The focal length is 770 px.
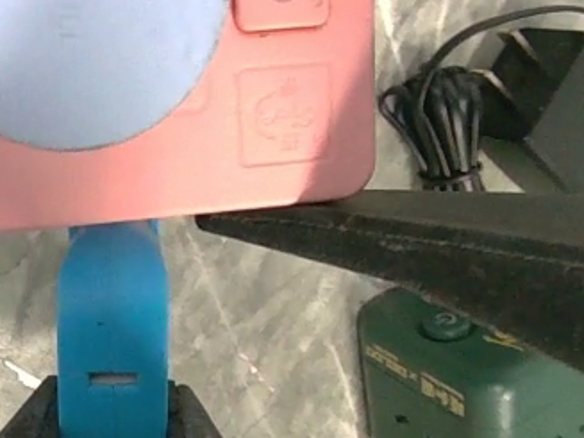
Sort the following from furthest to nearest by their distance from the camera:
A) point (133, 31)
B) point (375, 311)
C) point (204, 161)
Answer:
point (375, 311) > point (204, 161) > point (133, 31)

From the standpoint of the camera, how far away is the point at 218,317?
0.214m

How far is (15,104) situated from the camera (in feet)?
0.272

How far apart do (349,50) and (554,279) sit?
0.132 feet

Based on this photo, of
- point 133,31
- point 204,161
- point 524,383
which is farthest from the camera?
point 524,383

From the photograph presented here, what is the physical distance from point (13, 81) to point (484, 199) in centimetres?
7.0

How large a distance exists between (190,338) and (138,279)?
10.5 cm

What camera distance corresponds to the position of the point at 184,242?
20.2 cm

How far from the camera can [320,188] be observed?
111 mm

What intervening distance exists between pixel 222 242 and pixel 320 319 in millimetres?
46

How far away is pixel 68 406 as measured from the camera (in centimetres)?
10.7

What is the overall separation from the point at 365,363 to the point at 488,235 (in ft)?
0.501

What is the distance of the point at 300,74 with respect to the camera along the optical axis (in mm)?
107

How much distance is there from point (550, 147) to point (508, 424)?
0.078 meters

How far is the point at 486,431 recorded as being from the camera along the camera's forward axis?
0.208 meters

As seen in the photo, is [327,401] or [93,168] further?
[327,401]

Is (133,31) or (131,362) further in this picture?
(131,362)

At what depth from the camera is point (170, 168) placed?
4.10 inches

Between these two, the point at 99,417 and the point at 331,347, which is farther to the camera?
the point at 331,347

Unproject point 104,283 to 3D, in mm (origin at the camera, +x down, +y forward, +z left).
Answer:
(9, 107, 27)

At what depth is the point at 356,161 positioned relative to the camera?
11.2cm

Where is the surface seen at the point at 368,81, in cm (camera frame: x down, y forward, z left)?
(-1.8, 11.0, -1.0)

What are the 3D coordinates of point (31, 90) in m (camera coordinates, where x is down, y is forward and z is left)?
(-0.014, 0.083, 0.029)
